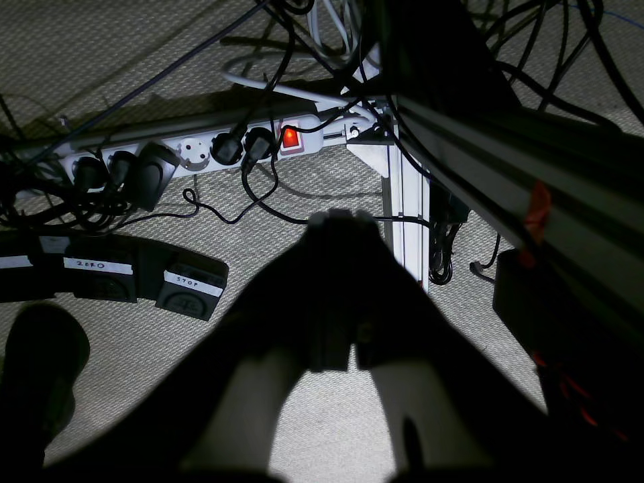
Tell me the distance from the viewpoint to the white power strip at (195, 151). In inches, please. Somewhere near 17.0 inches.
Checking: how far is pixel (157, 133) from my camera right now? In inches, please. Estimated at 16.8 inches.
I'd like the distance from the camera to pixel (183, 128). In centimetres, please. About 42.8 centimetres from the camera.
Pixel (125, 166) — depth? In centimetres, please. 42.7 centimetres.
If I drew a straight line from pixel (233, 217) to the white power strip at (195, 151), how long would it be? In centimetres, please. Close to 11.3 centimetres.
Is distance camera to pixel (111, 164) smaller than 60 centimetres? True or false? true
